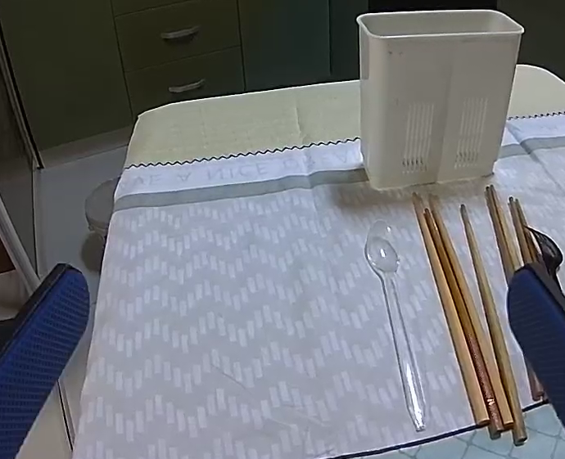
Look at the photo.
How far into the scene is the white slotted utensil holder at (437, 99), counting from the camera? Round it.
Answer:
16 in
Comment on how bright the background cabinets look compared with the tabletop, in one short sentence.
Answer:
The background cabinets look much darker than the tabletop.
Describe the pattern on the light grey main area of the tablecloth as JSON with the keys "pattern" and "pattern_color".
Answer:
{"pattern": "zigzag rows of small bars", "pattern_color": "white"}
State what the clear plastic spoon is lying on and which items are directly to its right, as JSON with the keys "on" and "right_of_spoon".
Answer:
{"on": "tablecloth", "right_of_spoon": "wooden chopsticks"}
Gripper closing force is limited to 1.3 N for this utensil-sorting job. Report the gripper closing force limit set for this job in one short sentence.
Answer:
The gripper closing force limit is 1.3 N.
